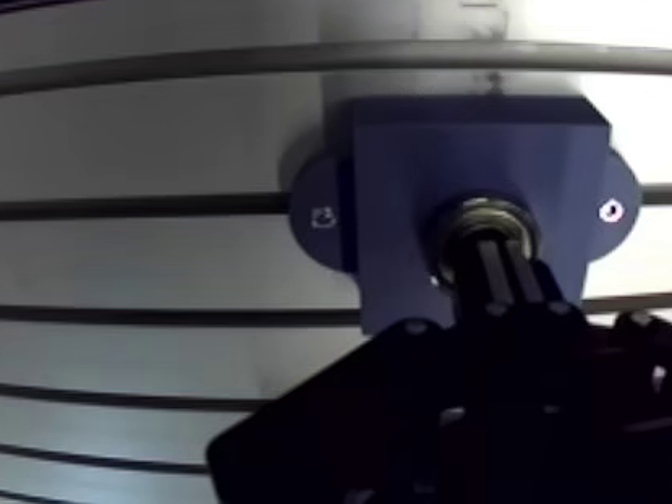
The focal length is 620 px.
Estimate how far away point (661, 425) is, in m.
0.088
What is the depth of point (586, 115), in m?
0.178
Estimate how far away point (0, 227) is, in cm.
20.9
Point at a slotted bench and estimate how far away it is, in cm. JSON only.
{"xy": [112, 138], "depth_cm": 19.4}
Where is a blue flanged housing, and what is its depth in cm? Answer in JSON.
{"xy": [402, 170], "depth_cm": 17.7}
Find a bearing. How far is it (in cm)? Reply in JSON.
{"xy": [483, 219], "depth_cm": 17.7}
